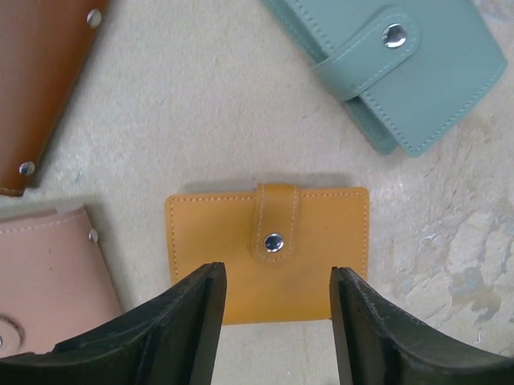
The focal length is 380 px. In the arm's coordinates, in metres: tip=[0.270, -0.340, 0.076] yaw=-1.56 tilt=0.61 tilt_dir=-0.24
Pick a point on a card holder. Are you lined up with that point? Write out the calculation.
Card holder: pixel (284, 232)
Going straight down, the gripper lands at: (266, 238)
Error right in the picture ≈ 0.009 m
Error up in the picture ≈ 0.003 m
Picture right, in the arm's axes = (cos(yaw), sin(yaw)) = (cos(-1.56), sin(-1.56)) = (0.011, -1.000)
Picture up, in the arm's axes = (-sin(yaw), cos(yaw)) = (1.000, 0.011)
Move = error right × picture right + error up × picture up = 0.009 × (0.011, -1.000) + 0.003 × (1.000, 0.011) = (0.003, -0.009) m
Target = tip + move = (0.270, -0.340) + (0.003, -0.009) = (0.273, -0.349) m
Length of the move = √(0.003² + (-0.009)²) = 0.009 m
Lined up (within 0.02 m)? 0.009 < 0.02, so yes
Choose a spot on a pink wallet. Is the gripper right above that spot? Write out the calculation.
Pink wallet: pixel (18, 290)
Going straight down, the gripper lands at: (266, 238)
Error right in the picture ≈ -0.116 m
Error up in the picture ≈ -0.021 m
Picture right, in the arm's axes = (cos(yaw), sin(yaw)) = (cos(-1.56), sin(-1.56)) = (0.011, -1.000)
Picture up, in the arm's axes = (-sin(yaw), cos(yaw)) = (1.000, 0.011)
Move = error right × picture right + error up × picture up = -0.116 × (0.011, -1.000) + (-0.021) × (1.000, 0.011) = (-0.022, 0.116) m
Target = tip + move = (0.270, -0.340) + (-0.022, 0.116) = (0.248, -0.224) m
Length of the move = √((-0.022)² + 0.116²) = 0.118 m
Lined up (within 0.02 m)? 0.118 ≥ 0.02, so no
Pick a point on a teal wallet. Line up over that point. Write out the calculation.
Teal wallet: pixel (405, 54)
Going straight down, the gripper lands at: (266, 238)
Error right in the picture ≈ 0.060 m
Error up in the picture ≈ 0.087 m
Picture right, in the arm's axes = (cos(yaw), sin(yaw)) = (cos(-1.56), sin(-1.56)) = (0.011, -1.000)
Picture up, in the arm's axes = (-sin(yaw), cos(yaw)) = (1.000, 0.011)
Move = error right × picture right + error up × picture up = 0.060 × (0.011, -1.000) + 0.087 × (1.000, 0.011) = (0.088, -0.059) m
Target = tip + move = (0.270, -0.340) + (0.088, -0.059) = (0.358, -0.399) m
Length of the move = √(0.088² + (-0.059)²) = 0.106 m
Lined up already (within 0.02 m)? 0.106 ≥ 0.02, so no
